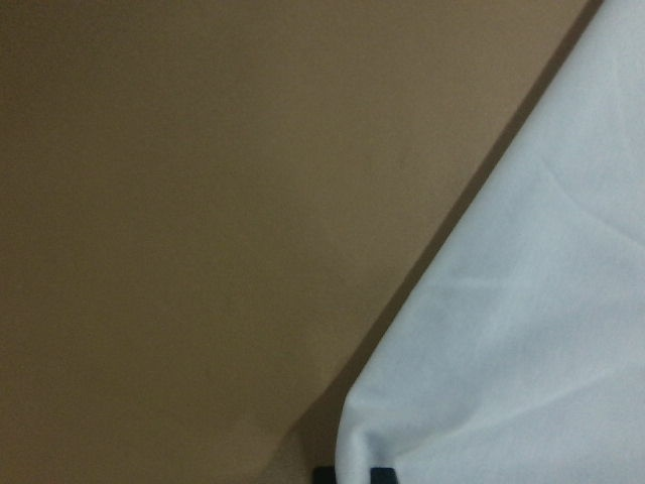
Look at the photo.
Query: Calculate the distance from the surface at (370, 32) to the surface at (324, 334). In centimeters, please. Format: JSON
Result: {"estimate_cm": 11.1}
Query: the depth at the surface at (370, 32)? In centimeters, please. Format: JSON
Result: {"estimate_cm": 17.2}
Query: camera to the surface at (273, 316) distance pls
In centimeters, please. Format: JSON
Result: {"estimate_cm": 16.2}
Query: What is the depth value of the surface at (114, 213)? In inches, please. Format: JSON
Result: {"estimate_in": 6.1}
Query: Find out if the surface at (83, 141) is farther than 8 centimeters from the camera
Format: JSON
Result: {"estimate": true}
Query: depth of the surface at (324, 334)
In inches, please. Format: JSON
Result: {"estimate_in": 6.5}
